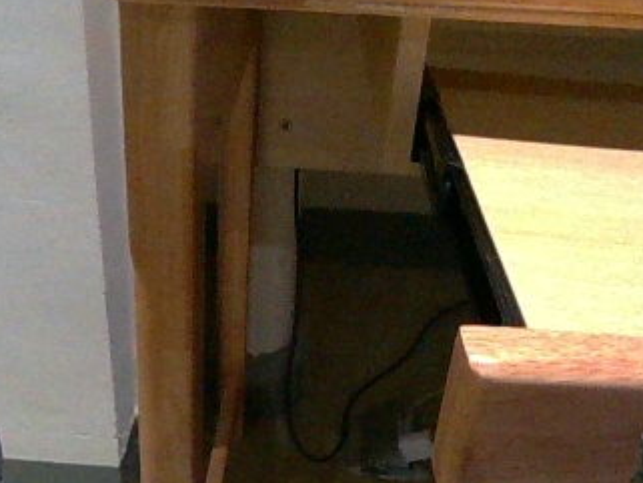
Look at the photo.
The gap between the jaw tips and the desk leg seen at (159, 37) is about 30.7 centimetres.
